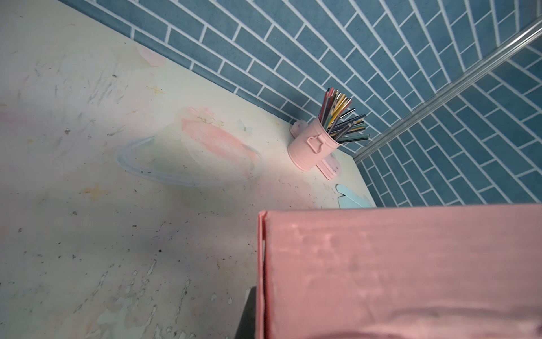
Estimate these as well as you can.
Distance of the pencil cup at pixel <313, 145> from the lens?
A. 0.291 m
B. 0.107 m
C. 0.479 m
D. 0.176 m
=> C
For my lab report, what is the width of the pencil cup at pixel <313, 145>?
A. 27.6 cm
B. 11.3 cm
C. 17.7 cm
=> B
